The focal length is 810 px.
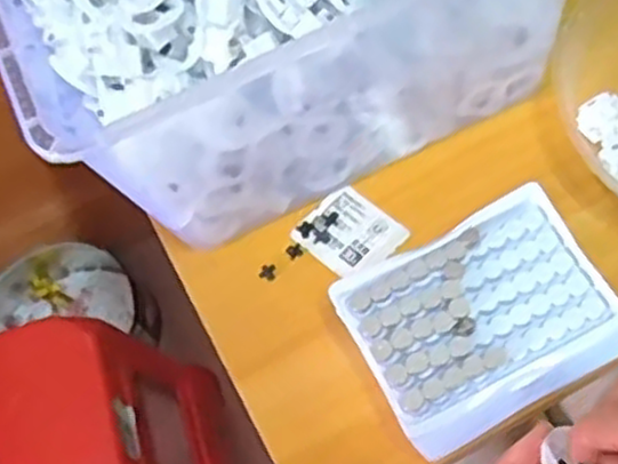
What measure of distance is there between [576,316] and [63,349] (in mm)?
546

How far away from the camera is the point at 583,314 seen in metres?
0.403

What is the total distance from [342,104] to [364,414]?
169 millimetres

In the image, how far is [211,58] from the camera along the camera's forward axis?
1.493 feet

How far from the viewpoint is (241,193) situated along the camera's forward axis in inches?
19.06

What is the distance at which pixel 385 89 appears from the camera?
1.521 ft

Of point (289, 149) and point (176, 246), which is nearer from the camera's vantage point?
point (289, 149)

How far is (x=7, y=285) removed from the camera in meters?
1.159

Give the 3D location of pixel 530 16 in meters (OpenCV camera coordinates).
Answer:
(0.126, -0.121, 0.465)

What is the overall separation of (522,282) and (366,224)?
121 millimetres

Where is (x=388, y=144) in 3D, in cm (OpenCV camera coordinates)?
(4.9, -5.1, 49.7)

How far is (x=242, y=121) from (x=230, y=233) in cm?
9.6

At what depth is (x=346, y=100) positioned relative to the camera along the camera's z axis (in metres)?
0.458

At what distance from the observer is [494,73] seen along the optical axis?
493mm

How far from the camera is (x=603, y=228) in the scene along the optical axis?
1.549ft

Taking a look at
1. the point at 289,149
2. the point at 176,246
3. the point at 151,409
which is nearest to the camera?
the point at 289,149

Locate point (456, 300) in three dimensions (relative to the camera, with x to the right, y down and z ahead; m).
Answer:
(0.077, 0.035, 0.418)

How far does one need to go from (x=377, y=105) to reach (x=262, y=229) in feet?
0.356

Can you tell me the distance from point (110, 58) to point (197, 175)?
70mm

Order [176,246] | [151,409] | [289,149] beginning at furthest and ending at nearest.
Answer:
[151,409] > [176,246] > [289,149]

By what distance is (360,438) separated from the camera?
0.438m
